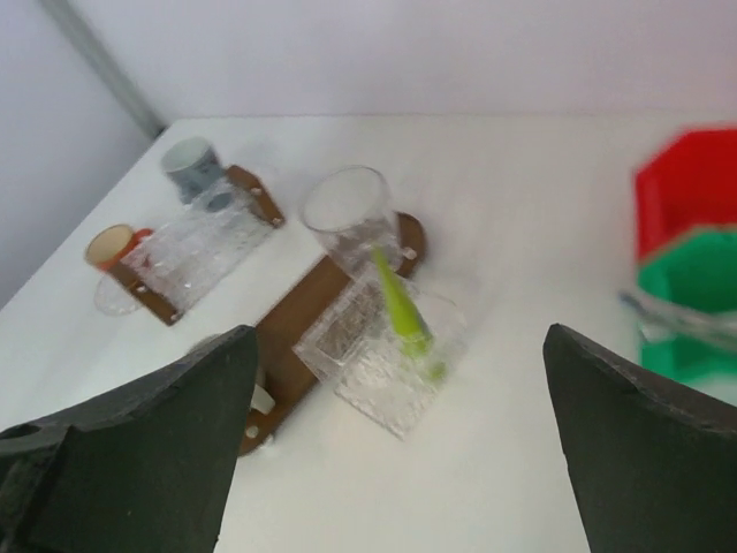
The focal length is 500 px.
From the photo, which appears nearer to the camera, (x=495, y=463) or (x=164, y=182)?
(x=495, y=463)

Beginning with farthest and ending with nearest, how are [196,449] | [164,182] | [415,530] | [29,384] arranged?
[164,182] → [29,384] → [415,530] → [196,449]

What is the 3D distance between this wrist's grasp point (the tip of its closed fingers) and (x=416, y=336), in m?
0.23

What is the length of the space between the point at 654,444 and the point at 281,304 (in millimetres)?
459

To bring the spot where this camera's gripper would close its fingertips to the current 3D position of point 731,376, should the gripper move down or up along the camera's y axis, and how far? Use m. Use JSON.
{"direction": "down", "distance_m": 0.043}

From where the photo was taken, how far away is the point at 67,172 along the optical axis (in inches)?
33.68

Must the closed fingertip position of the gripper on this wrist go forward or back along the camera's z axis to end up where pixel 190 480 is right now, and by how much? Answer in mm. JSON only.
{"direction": "back", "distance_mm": 46}

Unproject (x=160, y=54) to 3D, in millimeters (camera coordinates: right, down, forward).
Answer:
(-332, -356, 820)

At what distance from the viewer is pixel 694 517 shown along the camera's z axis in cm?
6.9

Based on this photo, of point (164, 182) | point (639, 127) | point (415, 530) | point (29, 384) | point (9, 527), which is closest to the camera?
point (9, 527)

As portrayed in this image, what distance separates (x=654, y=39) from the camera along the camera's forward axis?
0.49 metres

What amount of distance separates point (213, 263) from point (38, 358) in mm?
250

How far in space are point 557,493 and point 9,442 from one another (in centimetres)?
35.9

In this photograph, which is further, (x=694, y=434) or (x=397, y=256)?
(x=397, y=256)

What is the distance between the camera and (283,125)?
31.34 inches

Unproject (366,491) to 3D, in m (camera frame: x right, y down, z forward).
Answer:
(-0.001, 0.171, 0.396)

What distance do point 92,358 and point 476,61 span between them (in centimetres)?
58.1

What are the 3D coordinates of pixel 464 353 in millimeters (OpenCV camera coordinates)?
(87, 69, 442)

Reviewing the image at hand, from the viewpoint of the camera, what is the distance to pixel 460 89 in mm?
641

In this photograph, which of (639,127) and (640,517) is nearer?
(640,517)

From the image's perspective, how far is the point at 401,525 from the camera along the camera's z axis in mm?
371

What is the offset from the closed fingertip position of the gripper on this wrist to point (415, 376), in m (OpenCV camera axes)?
(0.032, 0.072, 0.291)

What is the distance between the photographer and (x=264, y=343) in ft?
1.62

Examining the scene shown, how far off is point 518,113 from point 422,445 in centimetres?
43.7

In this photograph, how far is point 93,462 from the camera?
0.07m

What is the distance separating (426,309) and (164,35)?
2.043ft

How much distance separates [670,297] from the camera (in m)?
0.37
